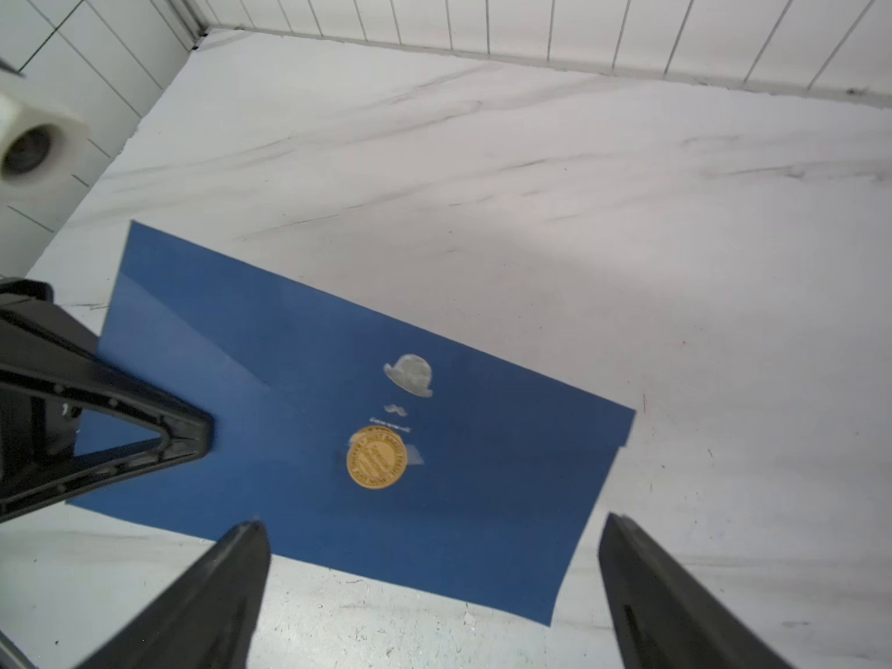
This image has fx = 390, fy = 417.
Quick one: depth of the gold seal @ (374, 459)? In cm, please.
Maybe 15.3 centimeters.

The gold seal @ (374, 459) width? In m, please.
About 0.023 meters across.

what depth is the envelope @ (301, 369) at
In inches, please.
I'd say 5.8 inches.

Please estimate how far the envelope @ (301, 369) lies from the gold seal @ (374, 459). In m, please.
Estimated: 0.043 meters.

